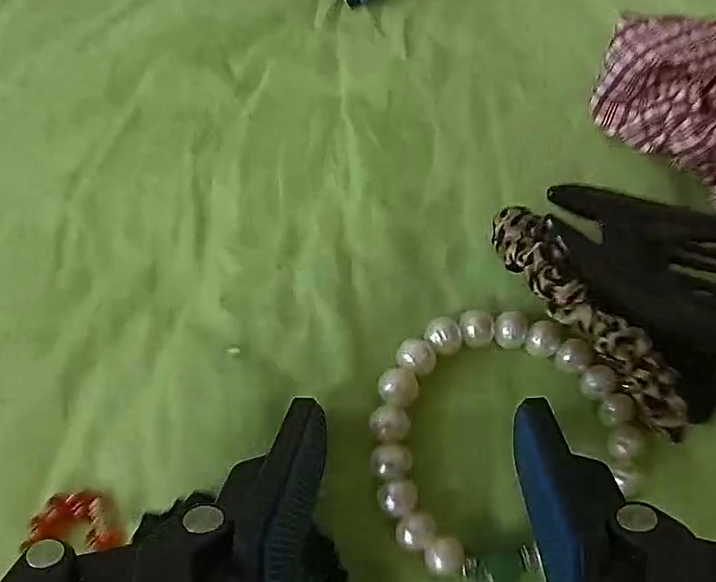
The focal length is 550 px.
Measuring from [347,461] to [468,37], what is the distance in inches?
5.69

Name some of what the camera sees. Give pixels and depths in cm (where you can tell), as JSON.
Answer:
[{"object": "green bead", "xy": [498, 569], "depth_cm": 11.0}, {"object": "green sheet", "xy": [68, 122], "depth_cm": 16.7}, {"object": "leopard-print hair tie", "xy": [610, 344]}, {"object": "pearl bracelet", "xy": [425, 382]}, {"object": "orange bead string", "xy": [71, 518]}]

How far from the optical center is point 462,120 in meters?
0.160

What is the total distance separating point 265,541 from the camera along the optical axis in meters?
0.072

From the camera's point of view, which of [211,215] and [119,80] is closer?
[211,215]

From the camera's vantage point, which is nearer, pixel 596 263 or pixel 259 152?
pixel 596 263

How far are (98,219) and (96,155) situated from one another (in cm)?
2.5

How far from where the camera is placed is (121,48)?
179mm

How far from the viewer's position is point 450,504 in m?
0.120

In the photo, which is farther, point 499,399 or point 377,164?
point 377,164

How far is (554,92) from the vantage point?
0.544 ft

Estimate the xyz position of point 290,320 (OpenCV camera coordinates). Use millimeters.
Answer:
(-17, 7, 137)

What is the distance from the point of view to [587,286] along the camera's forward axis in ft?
0.354

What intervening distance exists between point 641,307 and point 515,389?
38 mm

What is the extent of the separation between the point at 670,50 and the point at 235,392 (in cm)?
15.6

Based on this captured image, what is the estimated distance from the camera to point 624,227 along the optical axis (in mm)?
115

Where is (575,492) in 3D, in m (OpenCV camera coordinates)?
(0.036, 0.034, 0.083)

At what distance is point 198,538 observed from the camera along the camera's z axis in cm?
7.1
